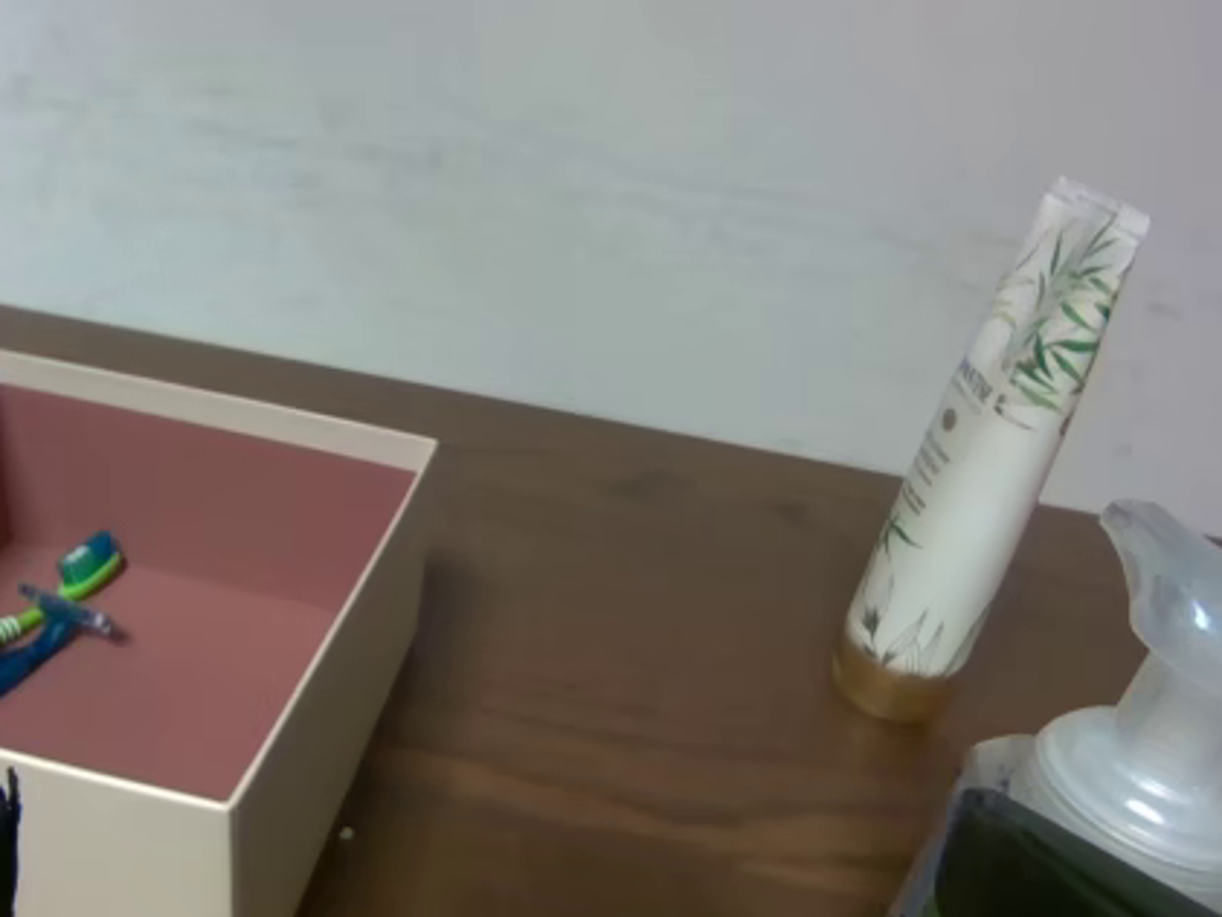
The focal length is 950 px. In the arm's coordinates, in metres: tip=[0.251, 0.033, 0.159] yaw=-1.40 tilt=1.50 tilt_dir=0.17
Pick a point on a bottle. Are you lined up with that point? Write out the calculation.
Bottle: pixel (941, 549)
Going straight down, the gripper lands: below the image
Gap right in the image ≈ 0.174 m
Gap up in the image ≈ 0.227 m
Image right, in the arm's axes = (cos(yaw), sin(yaw)) = (cos(-1.40), sin(-1.40)) = (0.170, -0.985)
Image up, in the arm's axes = (-sin(yaw), cos(yaw)) = (0.985, 0.170)
Move = gap right · image right + gap up · image up = 0.174 · (0.170, -0.985) + 0.227 · (0.985, 0.170) = (0.253, -0.133) m
Goal = tip + move = (0.251, 0.033) + (0.253, -0.133) = (0.504, -0.100) m
Length of the move = √(0.253² + (-0.133)²) = 0.286 m
Lined up (within 0.02 m)? 0.286 ≥ 0.02, so no
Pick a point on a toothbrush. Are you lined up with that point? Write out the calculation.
Toothbrush: pixel (91, 564)
Going straight down, the gripper lands: below the image
Gap right in the image ≈ -0.149 m
Gap up in the image ≈ 0.263 m
Image right, in the arm's axes = (cos(yaw), sin(yaw)) = (cos(-1.40), sin(-1.40)) = (0.170, -0.985)
Image up, in the arm's axes = (-sin(yaw), cos(yaw)) = (0.985, 0.170)
Move = gap right · image right + gap up · image up = -0.149 · (0.170, -0.985) + 0.263 · (0.985, 0.170) = (0.234, 0.191) m
Goal = tip + move = (0.251, 0.033) + (0.234, 0.191) = (0.485, 0.224) m
Length of the move = √(0.234² + 0.191²) = 0.302 m
Lined up (within 0.02 m)? 0.302 ≥ 0.02, so no
